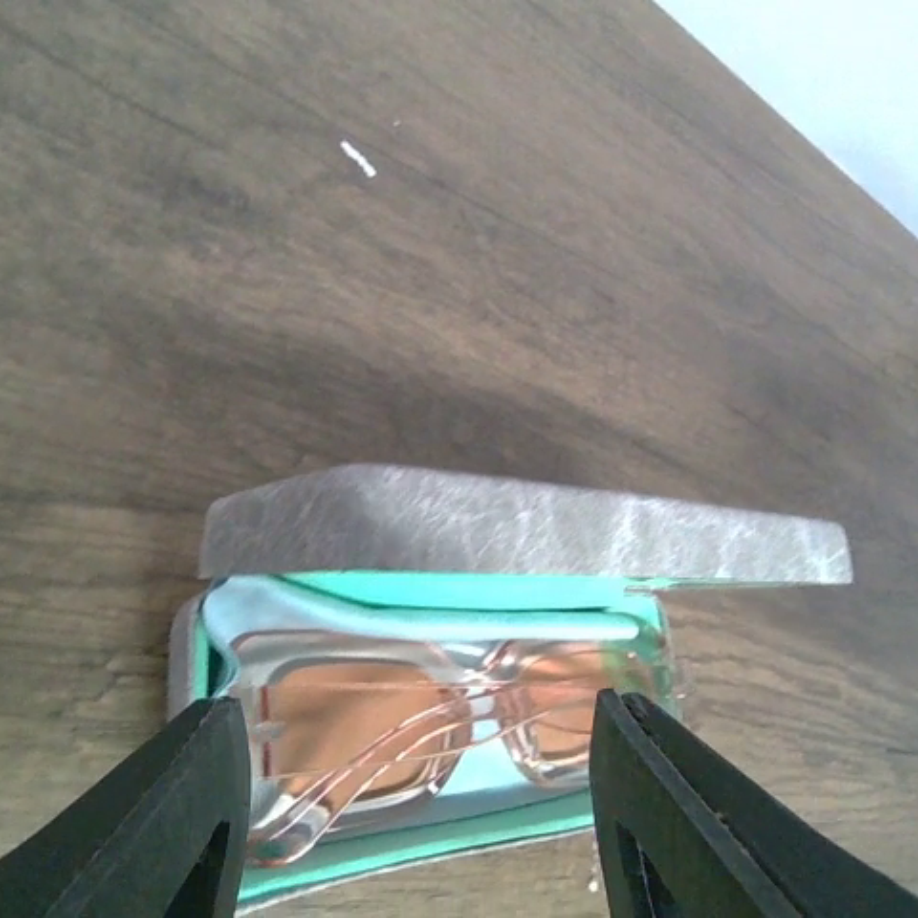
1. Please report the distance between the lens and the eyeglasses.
From the lens, the eyeglasses is about 181 millimeters away.
